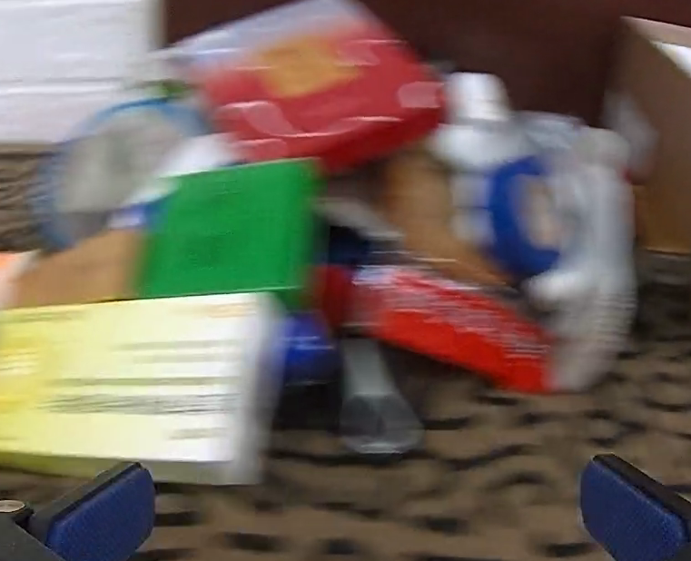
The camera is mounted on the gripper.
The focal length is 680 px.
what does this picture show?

a blurry view of a cluttered pile of colourful boxes, packs and other household items on a brown and black patterned surface, with two blue-padded gripper fingers at the bottom.

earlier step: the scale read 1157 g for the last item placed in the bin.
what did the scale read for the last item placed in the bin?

the scale read 1157 g.

What is the Euclidean distance between the surface at column 677, row 396 and the yellow box seen at column 125, row 386 (mm)? Roughly is fine. Number only.

242

Please give distance of the spot seen at column 518, row 215 from the flat red pack seen at column 452, row 326. Use mm. Roughly is fine. Number only.

57

Report the depth value at the green box seen at column 234, row 231. Use mm. Roughly is fine. Number only.

255

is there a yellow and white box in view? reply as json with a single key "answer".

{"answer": "yes"}

Is the red box seen at column 325, row 94 at less than 700 mm from the camera?

yes

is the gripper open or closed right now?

the gripper is open, with its two fingers spread wide apart.

